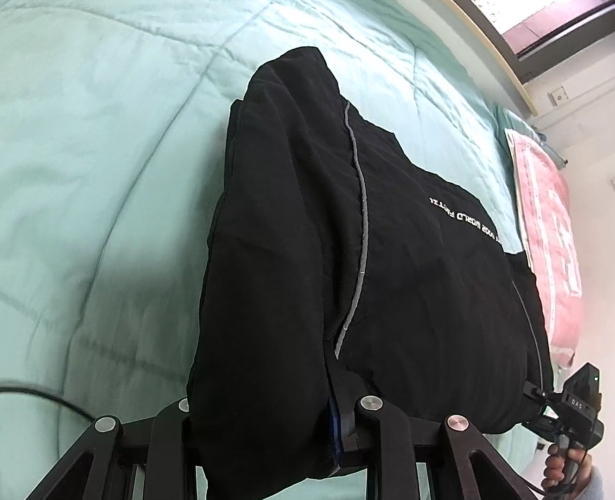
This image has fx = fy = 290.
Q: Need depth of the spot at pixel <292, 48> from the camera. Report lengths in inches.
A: 13.4
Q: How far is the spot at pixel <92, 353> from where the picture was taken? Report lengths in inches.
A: 4.7
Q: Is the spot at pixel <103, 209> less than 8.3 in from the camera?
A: Yes.
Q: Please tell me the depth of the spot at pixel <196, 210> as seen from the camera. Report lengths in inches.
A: 7.4
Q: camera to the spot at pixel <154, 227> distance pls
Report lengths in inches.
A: 6.6
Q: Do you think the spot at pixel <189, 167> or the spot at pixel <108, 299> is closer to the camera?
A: spot at pixel <108, 299>
